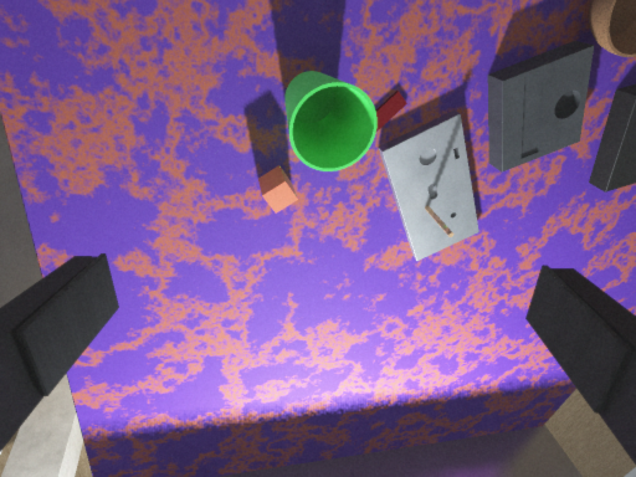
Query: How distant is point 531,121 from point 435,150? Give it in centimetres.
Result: 12.2
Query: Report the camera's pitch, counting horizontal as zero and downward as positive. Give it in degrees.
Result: 52
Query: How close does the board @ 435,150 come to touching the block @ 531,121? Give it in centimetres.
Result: 3.6
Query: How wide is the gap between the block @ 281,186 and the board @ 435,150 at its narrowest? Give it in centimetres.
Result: 11.7
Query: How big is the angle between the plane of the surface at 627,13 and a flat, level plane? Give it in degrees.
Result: 0
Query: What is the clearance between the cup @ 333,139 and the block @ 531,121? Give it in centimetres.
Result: 18.3
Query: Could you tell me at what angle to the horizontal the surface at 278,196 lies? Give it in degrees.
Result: 0
